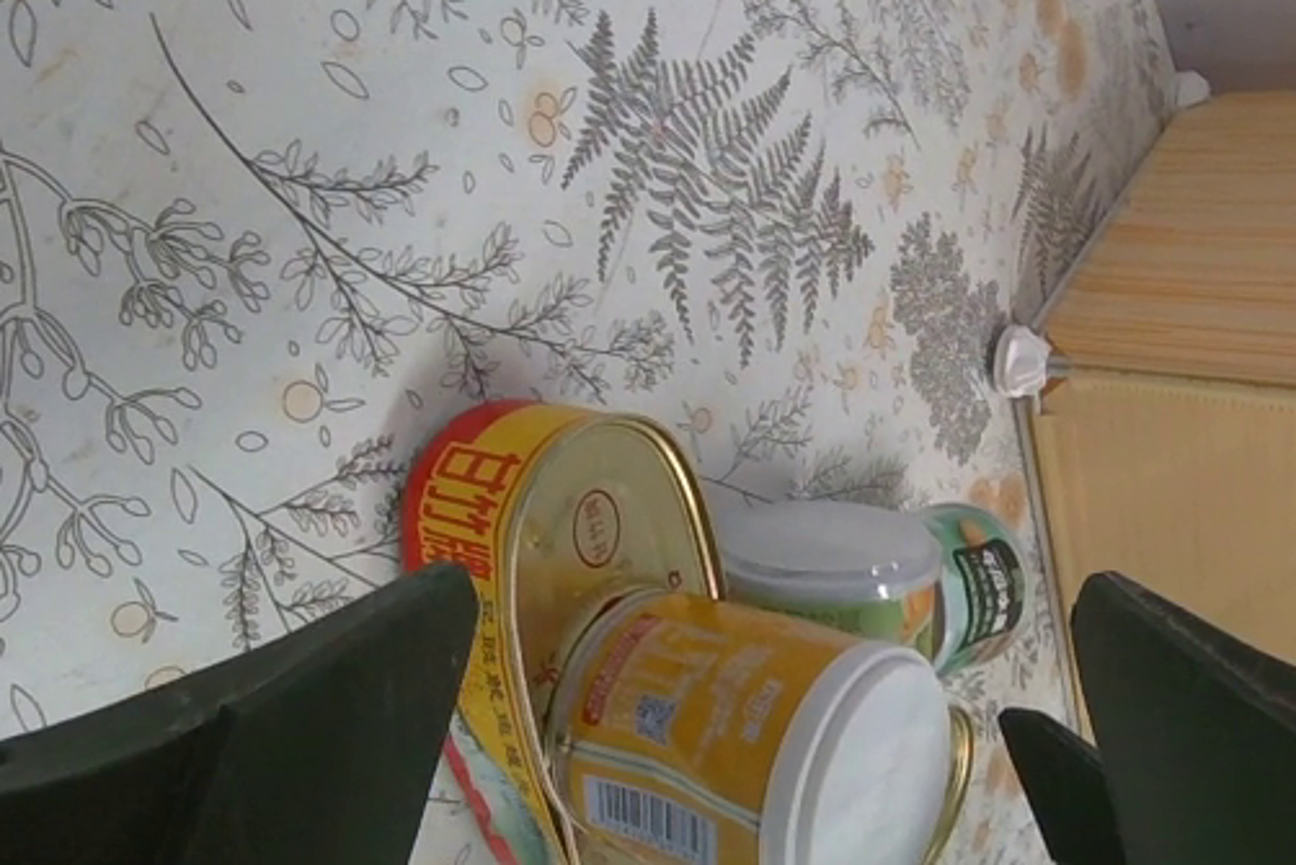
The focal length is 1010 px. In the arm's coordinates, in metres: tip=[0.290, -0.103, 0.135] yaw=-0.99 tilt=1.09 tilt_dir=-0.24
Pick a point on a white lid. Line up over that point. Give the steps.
White lid: pixel (863, 763)
Going straight down, the gripper lands at: (304, 467)
Error right in the picture: about 0.049 m
Error up in the picture: about -0.056 m
Picture right, in the arm's axes = (cos(yaw), sin(yaw)) = (cos(-0.99), sin(-0.99)) = (0.549, -0.836)
Picture up, in the arm's axes = (-sin(yaw), cos(yaw)) = (0.836, 0.549)
Move = error right * picture right + error up * picture up = 0.049 * (0.549, -0.836) + (-0.056) * (0.836, 0.549) = (-0.020, -0.072) m
Target = tip + move = (0.290, -0.103) + (-0.020, -0.072) = (0.270, -0.175) m
Distance to move = sqrt((-0.020)^2 + (-0.072)^2) = 0.075 m
Already lined up (within 0.02 m)? 0.075 >= 0.02, so no
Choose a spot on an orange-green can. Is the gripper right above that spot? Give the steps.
Orange-green can: pixel (755, 750)
Going straight down, the gripper lands at: (304, 467)
Error right in the picture: about 0.033 m
Error up in the picture: about -0.052 m
Picture right, in the arm's axes = (cos(yaw), sin(yaw)) = (cos(-0.99), sin(-0.99)) = (0.549, -0.836)
Picture up, in the arm's axes = (-sin(yaw), cos(yaw)) = (0.836, 0.549)
Move = error right * picture right + error up * picture up = 0.033 * (0.549, -0.836) + (-0.052) * (0.836, 0.549) = (-0.025, -0.056) m
Target = tip + move = (0.290, -0.103) + (-0.025, -0.056) = (0.265, -0.159) m
Distance to move = sqrt((-0.025)^2 + (-0.056)^2) = 0.061 m
Lined up (within 0.02 m)? 0.061 >= 0.02, so no
